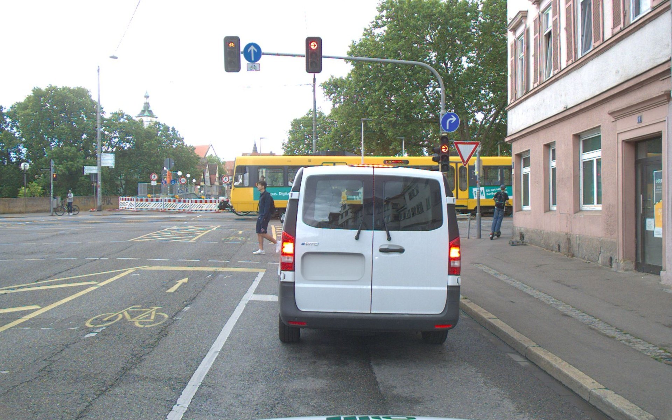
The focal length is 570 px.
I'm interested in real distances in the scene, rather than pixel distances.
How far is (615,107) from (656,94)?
1.83m

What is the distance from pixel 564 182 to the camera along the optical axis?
48.6ft

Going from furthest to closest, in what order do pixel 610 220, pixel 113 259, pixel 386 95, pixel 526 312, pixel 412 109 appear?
pixel 386 95 → pixel 412 109 → pixel 113 259 → pixel 610 220 → pixel 526 312

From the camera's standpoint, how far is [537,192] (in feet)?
55.5

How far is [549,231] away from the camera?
1581cm

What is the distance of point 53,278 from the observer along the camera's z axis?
10.4m

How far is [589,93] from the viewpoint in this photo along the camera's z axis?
13137 mm

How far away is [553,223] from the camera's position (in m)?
15.6

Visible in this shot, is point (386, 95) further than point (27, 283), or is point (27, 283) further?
point (386, 95)

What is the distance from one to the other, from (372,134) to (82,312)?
38.6 m

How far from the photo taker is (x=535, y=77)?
16.7 meters

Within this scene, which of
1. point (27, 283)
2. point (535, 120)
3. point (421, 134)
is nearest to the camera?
point (27, 283)

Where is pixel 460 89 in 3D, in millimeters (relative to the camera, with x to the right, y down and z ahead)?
(8809, -8273, 41894)

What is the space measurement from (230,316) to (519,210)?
545 inches

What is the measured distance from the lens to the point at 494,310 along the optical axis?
25.0ft

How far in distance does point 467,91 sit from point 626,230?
32047 millimetres

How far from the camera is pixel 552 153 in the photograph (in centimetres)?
1622

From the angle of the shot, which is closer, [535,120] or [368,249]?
[368,249]

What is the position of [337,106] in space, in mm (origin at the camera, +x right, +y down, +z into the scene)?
(-322, -7632, 45210)

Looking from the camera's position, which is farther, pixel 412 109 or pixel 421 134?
pixel 421 134

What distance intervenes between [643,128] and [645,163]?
843 millimetres

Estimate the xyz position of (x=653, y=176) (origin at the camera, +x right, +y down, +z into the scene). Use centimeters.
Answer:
(628, -57, 1137)

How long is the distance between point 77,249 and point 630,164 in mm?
13743
